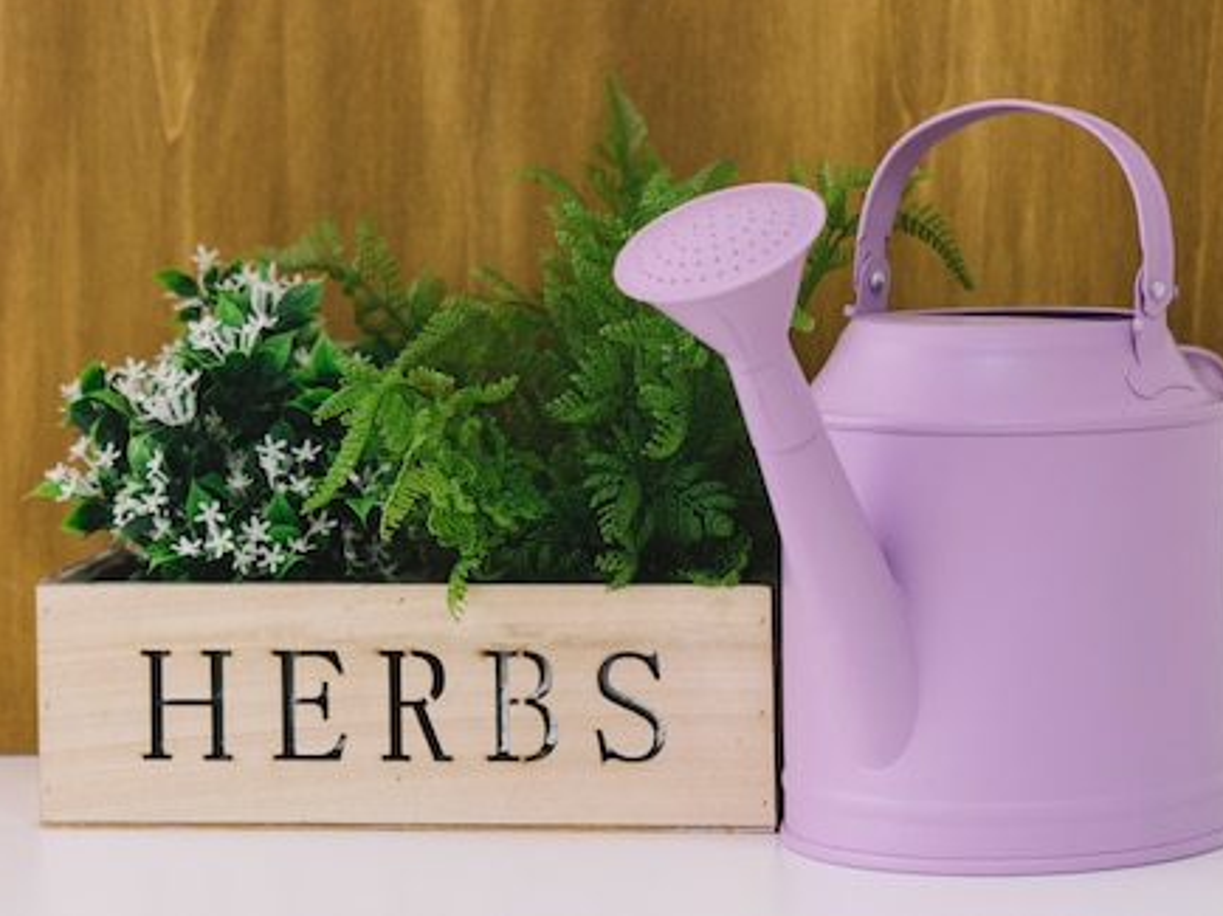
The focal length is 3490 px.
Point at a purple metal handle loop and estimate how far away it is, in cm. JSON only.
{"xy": [962, 116], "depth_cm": 128.5}
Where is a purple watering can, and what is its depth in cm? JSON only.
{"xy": [982, 539], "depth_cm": 120.7}
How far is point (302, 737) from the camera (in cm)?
128.1
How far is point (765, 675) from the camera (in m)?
1.26
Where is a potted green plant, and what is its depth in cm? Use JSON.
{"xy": [418, 500], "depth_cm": 129.5}
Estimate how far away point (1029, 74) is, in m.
1.40
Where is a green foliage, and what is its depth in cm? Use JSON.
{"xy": [443, 404], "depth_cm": 124.0}
